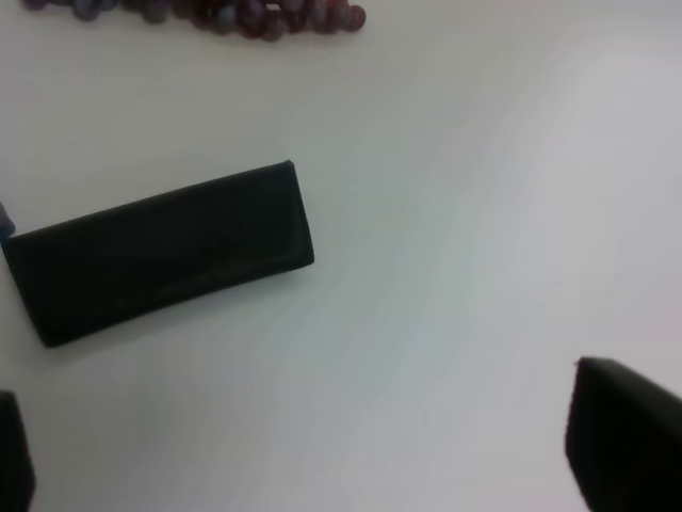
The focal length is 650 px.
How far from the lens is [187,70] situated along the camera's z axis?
510 millimetres

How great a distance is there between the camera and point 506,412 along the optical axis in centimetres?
41.5

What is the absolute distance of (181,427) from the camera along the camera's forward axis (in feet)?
1.257

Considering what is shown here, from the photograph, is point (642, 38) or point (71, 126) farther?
point (642, 38)

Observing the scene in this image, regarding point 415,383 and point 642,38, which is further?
point 642,38

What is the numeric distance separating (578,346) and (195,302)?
25.7 centimetres

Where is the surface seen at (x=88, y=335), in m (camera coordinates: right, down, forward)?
(-0.157, 0.040, 0.400)

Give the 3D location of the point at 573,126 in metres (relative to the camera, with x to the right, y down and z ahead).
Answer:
(0.186, -0.117, 0.540)

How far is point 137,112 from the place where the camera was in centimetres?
48.5

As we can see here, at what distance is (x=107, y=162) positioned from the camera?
461 millimetres

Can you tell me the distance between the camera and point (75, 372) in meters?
0.390

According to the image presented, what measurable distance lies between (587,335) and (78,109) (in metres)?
0.396

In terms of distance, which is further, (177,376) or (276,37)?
(276,37)

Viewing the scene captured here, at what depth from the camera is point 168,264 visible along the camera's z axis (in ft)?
1.301

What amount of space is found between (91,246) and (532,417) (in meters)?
0.292

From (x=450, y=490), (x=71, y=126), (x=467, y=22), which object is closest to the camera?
(x=450, y=490)

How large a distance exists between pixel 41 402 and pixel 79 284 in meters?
0.071

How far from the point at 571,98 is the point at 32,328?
17.60 inches

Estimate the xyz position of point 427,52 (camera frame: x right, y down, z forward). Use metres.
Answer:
(0.068, -0.183, 0.556)

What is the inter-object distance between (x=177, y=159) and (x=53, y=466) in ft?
0.717

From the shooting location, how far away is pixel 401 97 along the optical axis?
52.8 cm

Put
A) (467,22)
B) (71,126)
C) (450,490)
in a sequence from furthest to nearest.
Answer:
(467,22), (71,126), (450,490)

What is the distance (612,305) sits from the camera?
18.40 inches
